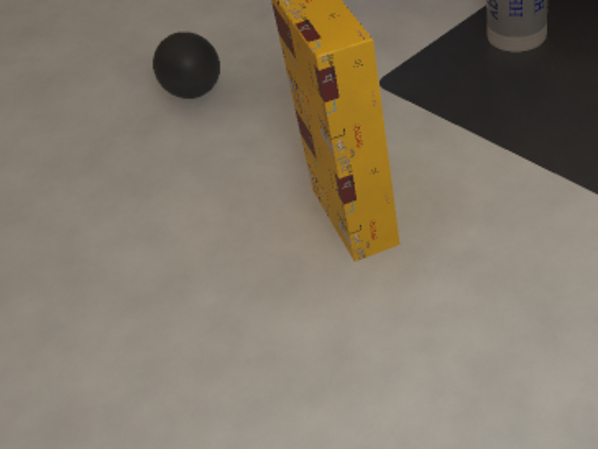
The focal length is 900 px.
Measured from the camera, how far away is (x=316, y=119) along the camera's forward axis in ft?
1.974

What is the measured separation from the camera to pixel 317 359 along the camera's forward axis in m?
0.596

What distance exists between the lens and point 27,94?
877mm

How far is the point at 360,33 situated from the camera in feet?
1.792
